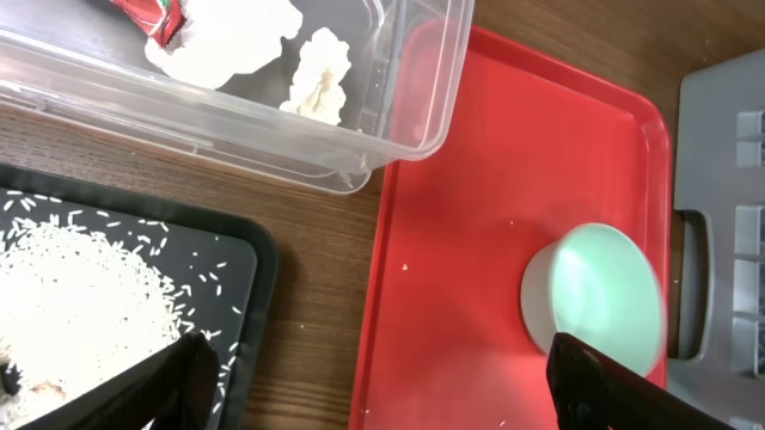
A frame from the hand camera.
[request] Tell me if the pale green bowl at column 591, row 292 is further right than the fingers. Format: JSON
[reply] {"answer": true}
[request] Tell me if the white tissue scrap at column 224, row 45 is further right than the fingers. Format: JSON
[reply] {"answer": false}
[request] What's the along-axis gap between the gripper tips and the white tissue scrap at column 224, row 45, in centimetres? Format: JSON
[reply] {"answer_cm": 18.6}
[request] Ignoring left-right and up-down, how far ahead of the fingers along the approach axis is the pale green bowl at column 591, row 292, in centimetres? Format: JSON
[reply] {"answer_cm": 19.8}
